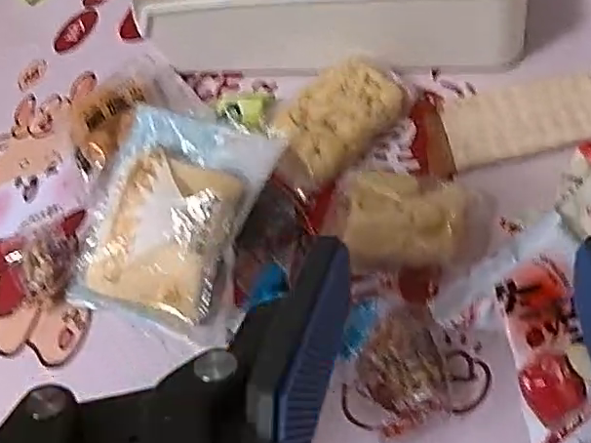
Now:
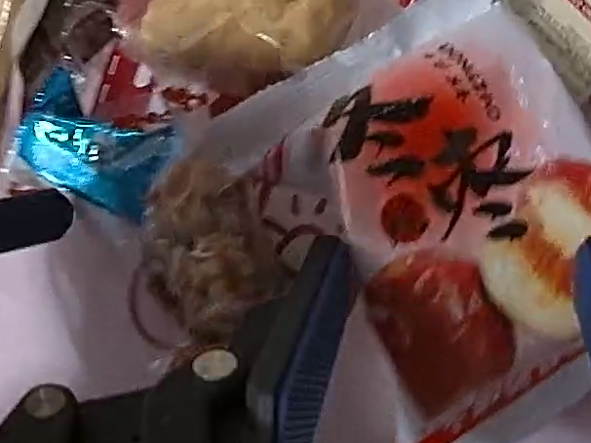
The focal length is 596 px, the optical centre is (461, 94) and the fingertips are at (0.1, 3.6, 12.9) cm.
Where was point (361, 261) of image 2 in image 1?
[519, 361]
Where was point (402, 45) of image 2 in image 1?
[516, 256]
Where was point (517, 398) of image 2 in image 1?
[588, 419]
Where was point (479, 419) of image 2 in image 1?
[570, 429]
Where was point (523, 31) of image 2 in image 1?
[574, 241]
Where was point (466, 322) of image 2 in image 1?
[563, 381]
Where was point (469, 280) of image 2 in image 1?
[563, 362]
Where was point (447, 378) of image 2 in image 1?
[555, 406]
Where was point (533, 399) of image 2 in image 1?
out of view
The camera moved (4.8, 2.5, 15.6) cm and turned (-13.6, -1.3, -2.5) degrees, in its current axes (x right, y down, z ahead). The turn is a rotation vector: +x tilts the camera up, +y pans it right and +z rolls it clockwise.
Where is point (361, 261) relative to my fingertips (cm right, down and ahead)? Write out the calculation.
Same point in image 1: (519, 361)
Lens distortion: large, but it mostly cancels out here
With the camera's turn undone = (519, 361) rotated by (13.6, 1.3, 2.5) degrees = (520, 208)
Parallax in x = 520 − 361 = 159 px
Pixels from centre = 520 − 461 = 59 px
Depth = (focal length × move right − pixels from centre × move ahead) / parallax = (596 × 4.8 − 59 × 15.6) / 159 = (2860.8 − 920.4) / 159 = 1940.4 / 159 = 12.2 cm
Right of the camera ≈ -2.1 cm
Down from the camera ≈ 3.6 cm
Offset = (right, down, depth) − fingertips = (-2.1, 3.6, 12.2) − (0.1, 3.6, 12.9) = (-2.2, 0.0, -0.7) cm
Between the fingers? maybe
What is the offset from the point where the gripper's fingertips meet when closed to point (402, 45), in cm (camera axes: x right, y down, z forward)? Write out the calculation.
Same point in image 1: (516, 256)
Lens distortion: small
With the camera's turn undone = (516, 256) rotated by (13.6, 1.3, 2.5) degrees = (524, 113)
Parallax in x = 524 − 402 = 122 px
Pixels from centre = 524 − 461 = 63 px
Depth = (focal length × move right − pixels from centre × move ahead) / parallax = (596 × 4.8 − 63 × 15.6) / 122 = (2860.8 − 982.8) / 122 = 1878 / 122 = 15.4 cm
Right of the camera = (x − centre x) × depth / focal length = (402 − 461) × 15.4 / 596 = -1.5 cm
Down from the camera = (y − centre y) × depth / focal length = (45 − 94) × 15.4 / 596 = -1.3 cm
Offset = (right, down, depth) − fingertips = (-1.5, -1.3, 15.4) − (0.1, 3.6, 12.9) = (-1.6, -4.9, 2.5) cm
Between the fingers? no
